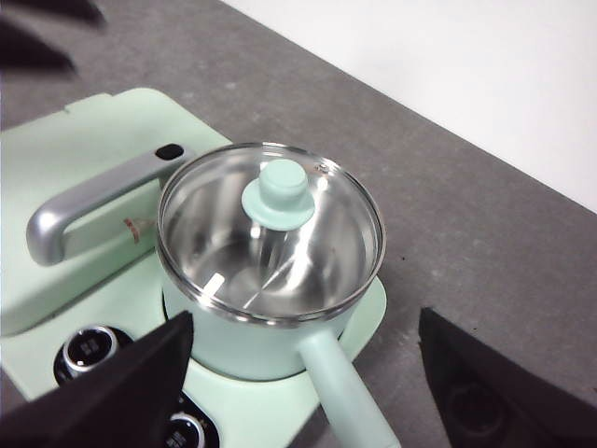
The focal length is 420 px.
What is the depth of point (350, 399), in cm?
24.5
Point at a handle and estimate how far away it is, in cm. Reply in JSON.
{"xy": [47, 226], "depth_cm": 28.4}
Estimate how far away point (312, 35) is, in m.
0.77
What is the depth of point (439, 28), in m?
0.62
